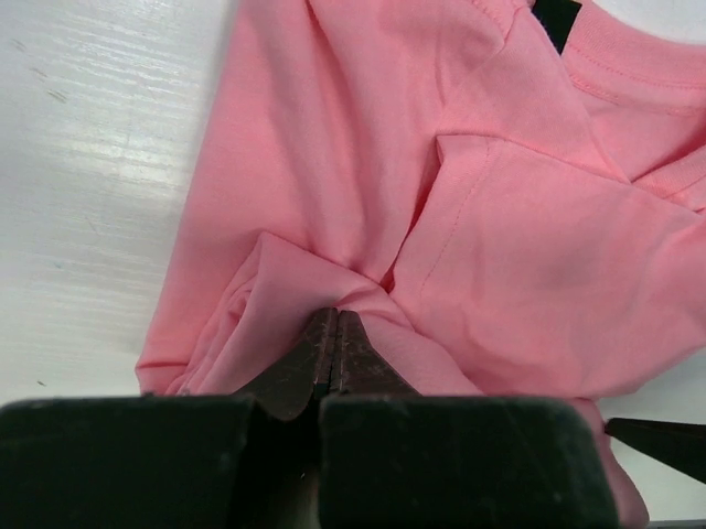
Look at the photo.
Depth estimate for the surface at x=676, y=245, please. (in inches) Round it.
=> roughly 8 in
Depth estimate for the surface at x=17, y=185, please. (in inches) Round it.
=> roughly 5 in
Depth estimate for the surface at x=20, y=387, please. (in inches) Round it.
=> roughly 6 in
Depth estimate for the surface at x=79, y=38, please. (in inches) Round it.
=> roughly 5 in
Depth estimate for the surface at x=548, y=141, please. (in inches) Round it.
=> roughly 6 in
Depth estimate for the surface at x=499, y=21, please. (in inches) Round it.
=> roughly 5 in
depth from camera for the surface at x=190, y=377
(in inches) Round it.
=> roughly 6 in
